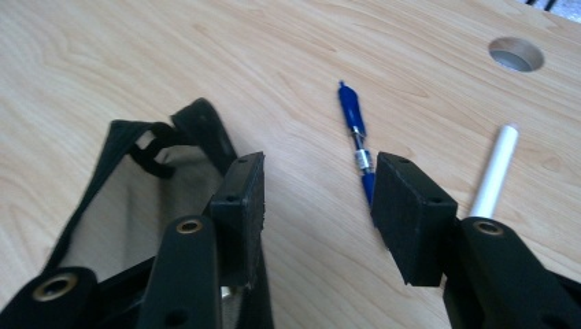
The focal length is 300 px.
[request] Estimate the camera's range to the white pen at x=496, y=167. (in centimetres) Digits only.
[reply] 21.5
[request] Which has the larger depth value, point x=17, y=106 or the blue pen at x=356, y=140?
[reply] point x=17, y=106
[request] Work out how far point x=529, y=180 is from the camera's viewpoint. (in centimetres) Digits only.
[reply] 22.1
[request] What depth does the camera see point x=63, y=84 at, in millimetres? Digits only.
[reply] 279
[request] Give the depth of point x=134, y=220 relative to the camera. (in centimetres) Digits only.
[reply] 21.1
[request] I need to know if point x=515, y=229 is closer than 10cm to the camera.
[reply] no
